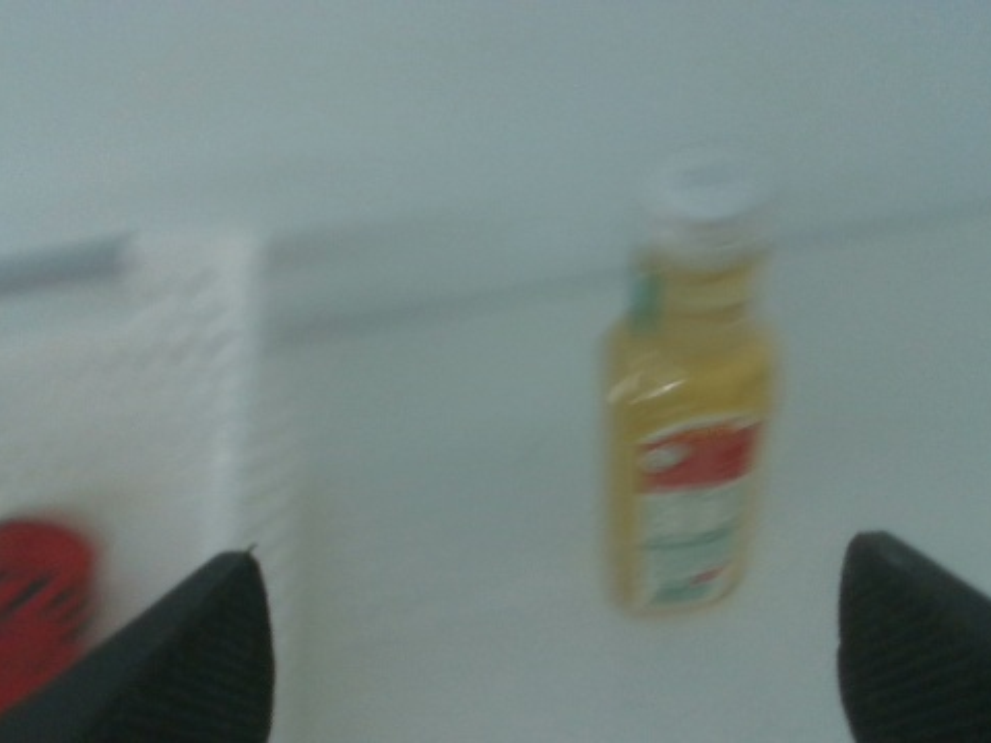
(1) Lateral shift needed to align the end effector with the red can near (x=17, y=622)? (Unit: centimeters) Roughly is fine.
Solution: left 21
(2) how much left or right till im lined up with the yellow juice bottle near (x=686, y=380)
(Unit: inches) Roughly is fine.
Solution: right 2
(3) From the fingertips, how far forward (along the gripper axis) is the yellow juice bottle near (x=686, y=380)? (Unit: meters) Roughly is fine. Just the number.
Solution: 0.19
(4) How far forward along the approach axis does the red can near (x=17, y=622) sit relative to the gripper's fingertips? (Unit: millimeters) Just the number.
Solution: 220
